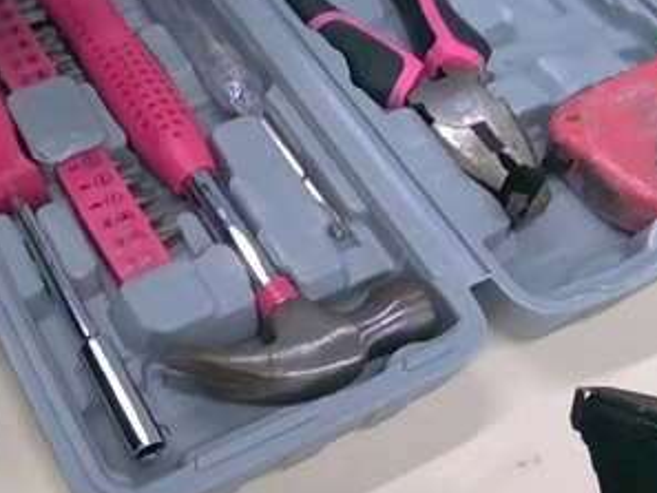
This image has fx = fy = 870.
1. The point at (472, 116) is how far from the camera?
29.0 centimetres
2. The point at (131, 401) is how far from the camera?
21.2 centimetres
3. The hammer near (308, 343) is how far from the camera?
23.1 centimetres
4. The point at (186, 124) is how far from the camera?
26.8 centimetres
